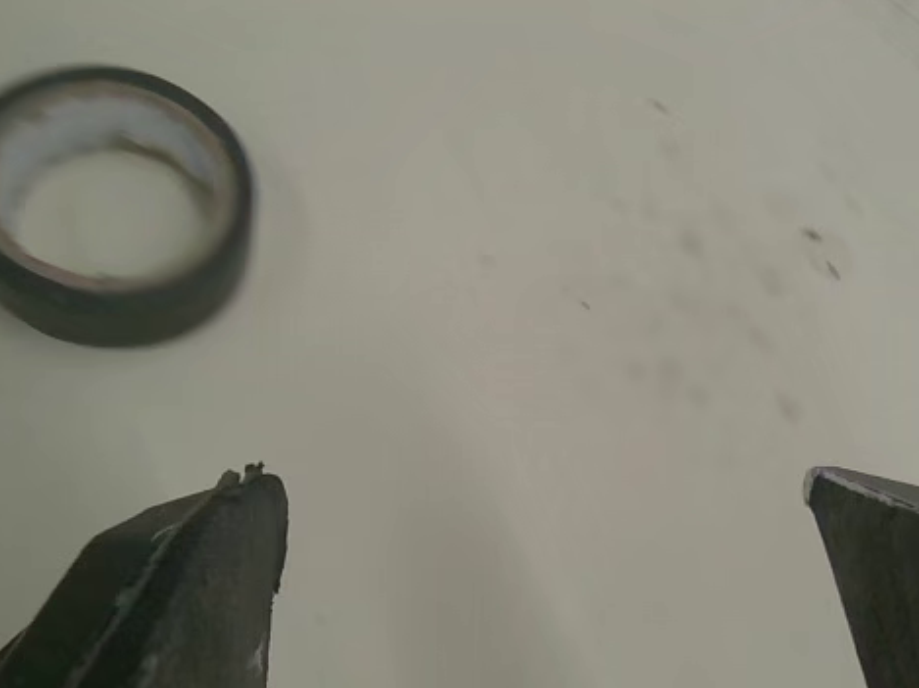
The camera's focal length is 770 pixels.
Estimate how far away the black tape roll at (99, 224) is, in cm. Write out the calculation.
True size ≈ 5.5 cm
Edge pixels: (99, 67), (99, 345)
Apparent size = 345 − 67 = 278 px
Distance = focal length × true size ÷ apparent size = 770 × 5.5 ÷ 278 = 15.2 cm
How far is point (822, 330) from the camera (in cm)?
20.5
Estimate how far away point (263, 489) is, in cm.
9.2
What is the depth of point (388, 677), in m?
0.132
